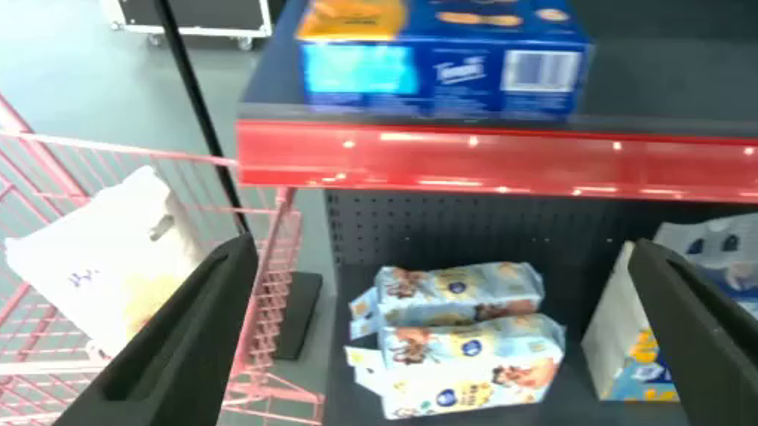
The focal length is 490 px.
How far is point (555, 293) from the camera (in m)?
0.751
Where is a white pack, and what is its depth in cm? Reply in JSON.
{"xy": [106, 261], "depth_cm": 51.7}
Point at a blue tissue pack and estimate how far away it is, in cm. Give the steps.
Location: (422, 58)
Edges: (303, 60), (586, 60)
Apparent span = 586 - 303 = 283 px
Actual span ≈ 14.8 cm
Depth = focal length * actual span / apparent span = 490 * 14.8 / 283 = 25.6 cm
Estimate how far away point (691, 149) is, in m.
0.288
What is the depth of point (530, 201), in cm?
70.0
